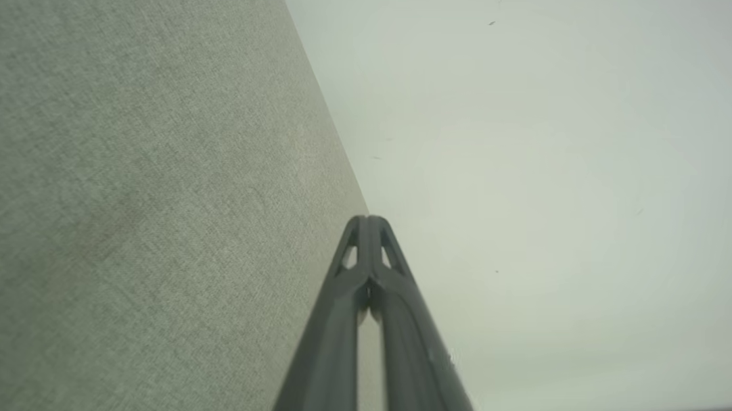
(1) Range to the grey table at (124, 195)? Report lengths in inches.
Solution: It's roughly 5.4 in from the lens.
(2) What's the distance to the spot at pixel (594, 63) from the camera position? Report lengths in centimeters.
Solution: Depth: 54.6 cm.
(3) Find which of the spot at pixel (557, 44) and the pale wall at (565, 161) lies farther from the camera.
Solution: Farther: the pale wall at (565, 161)
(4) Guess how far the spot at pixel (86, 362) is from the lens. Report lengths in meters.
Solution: Around 0.111 m.
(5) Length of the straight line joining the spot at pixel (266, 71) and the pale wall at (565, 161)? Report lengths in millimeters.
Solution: Around 594 mm.
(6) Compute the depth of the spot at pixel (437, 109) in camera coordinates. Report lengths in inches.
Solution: That's 23.8 in.
